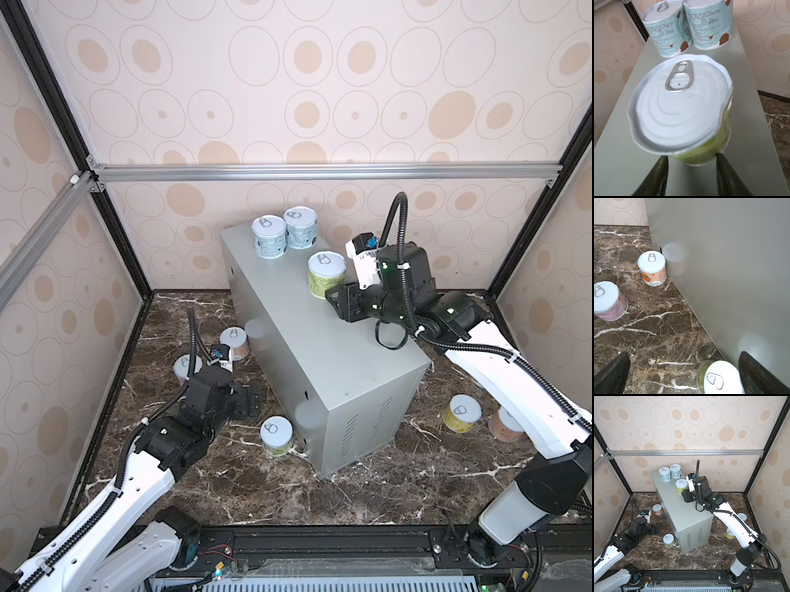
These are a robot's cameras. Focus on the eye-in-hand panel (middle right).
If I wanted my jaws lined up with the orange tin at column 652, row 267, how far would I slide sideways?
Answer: left: 3.2 in
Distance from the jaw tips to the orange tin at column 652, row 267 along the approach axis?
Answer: 9.4 in
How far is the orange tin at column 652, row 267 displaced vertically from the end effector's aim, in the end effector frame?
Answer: up: 0.8 in
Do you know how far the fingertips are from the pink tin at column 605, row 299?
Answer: 9.3 in
